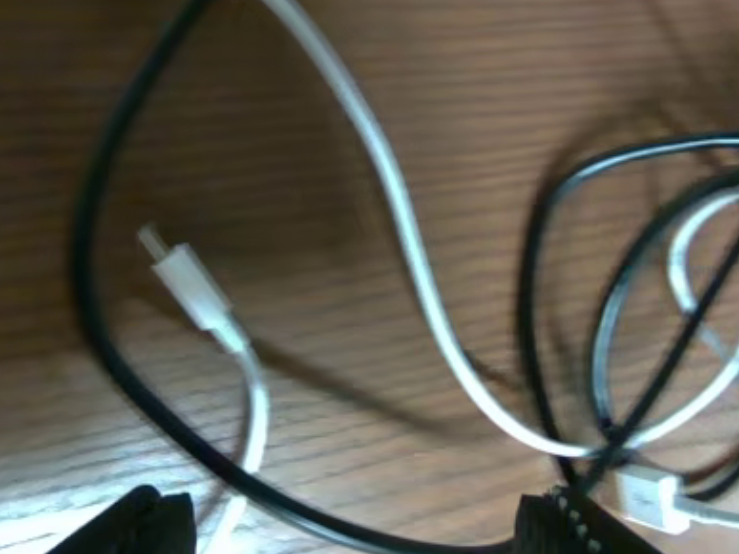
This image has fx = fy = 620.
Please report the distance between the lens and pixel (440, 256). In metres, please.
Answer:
0.155
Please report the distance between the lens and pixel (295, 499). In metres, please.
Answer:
0.142
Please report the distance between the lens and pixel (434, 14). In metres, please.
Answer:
0.149
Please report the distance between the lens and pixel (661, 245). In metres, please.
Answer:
0.184
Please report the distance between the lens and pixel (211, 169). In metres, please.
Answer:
0.131
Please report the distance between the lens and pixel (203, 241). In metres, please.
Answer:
0.132
